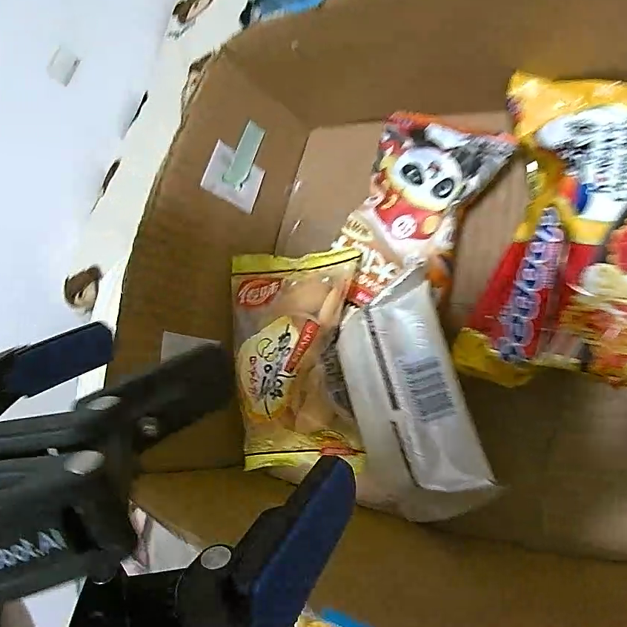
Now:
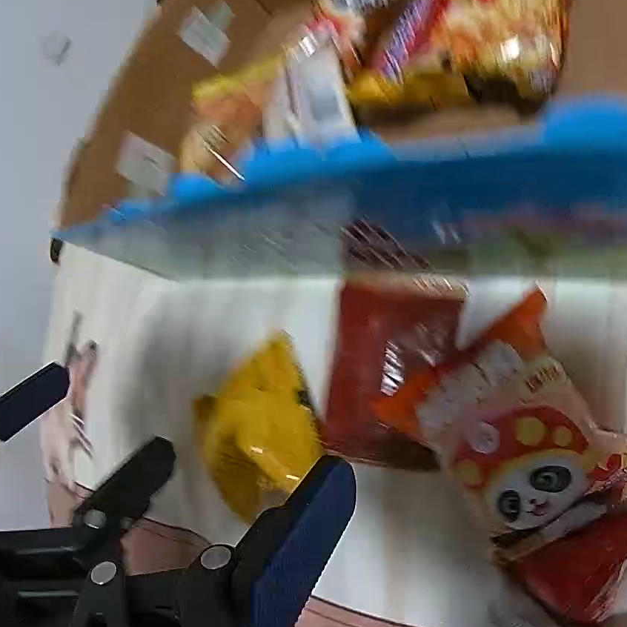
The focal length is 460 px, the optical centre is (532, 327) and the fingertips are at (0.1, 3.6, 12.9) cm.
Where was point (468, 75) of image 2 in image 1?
[603, 374]
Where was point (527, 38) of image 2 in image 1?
out of view
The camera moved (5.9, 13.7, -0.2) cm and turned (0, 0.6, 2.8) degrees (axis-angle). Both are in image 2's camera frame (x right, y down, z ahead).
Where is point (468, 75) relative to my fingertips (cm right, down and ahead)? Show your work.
In image 1: (603, 374)
Lens distortion: too large to triangulate
Estimated depth ≈ 19.1 cm
Right of the camera ≈ -3.0 cm
Down from the camera ≈ -11.8 cm
Offset = (right, down, depth) - fingertips = (-3.0, -11.8, 19.1) - (0.1, 3.6, 12.9) = (-3.1, -15.4, 6.2) cm
Is that point where the fingertips would close? no
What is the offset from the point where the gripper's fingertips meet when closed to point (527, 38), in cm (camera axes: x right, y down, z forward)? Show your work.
In image 1: out of view, so can't triangulate
Estimated depth ≈ 18.1 cm
Right of the camera ≈ -0.3 cm
Down from the camera ≈ -13.3 cm
Offset = (right, down, depth) - fingertips = (-0.3, -13.3, 18.1) - (0.1, 3.6, 12.9) = (-0.4, -16.9, 5.2) cm
Is that point where the fingertips would close? no
